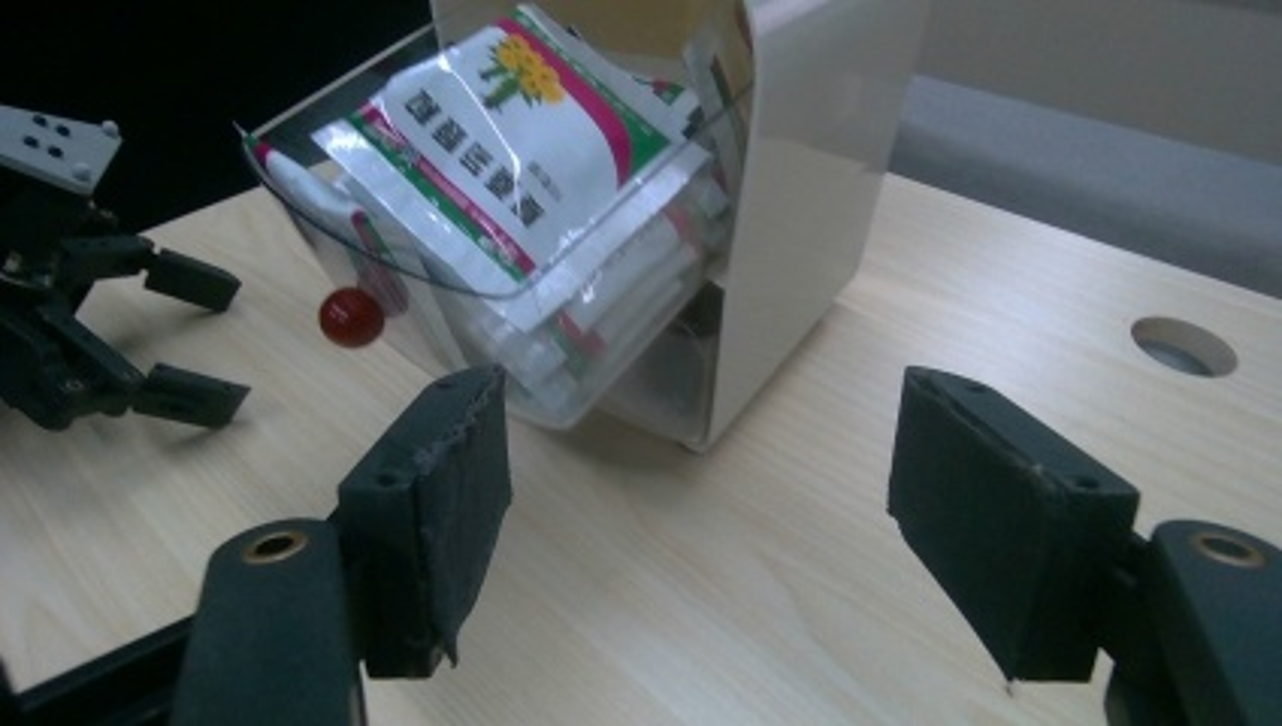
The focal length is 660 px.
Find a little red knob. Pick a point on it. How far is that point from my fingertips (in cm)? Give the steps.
Where the fingertips would meet: at (691, 401), depth ≈ 11.2 cm
Little red knob: at (355, 316), depth ≈ 18.0 cm
Forward = object depth - fingertip depth = 18.0 - 11.2 = 6.8 cm
Right of the fingertips ≈ -8.7 cm
Down from the fingertips ≈ -1.9 cm
Distance = √(forward² + right² + down²) = √(6.8² + (-8.7)² + (-1.9)²) = 11.2 cm
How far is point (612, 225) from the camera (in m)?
0.18
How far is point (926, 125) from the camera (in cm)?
195.2
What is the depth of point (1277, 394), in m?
0.33
